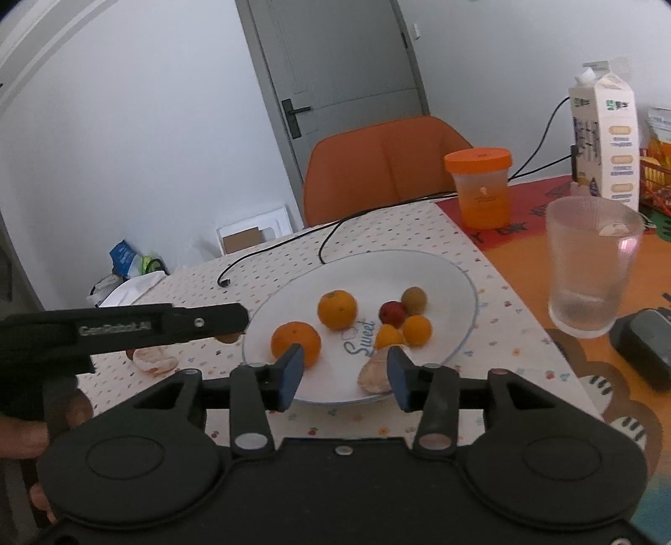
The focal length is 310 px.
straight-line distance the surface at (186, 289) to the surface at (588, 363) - 58.5 centimetres
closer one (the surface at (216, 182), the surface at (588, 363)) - the surface at (588, 363)
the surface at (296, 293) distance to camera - 32.8 centimetres
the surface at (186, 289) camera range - 51.9 centimetres
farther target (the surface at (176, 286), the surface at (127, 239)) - the surface at (127, 239)
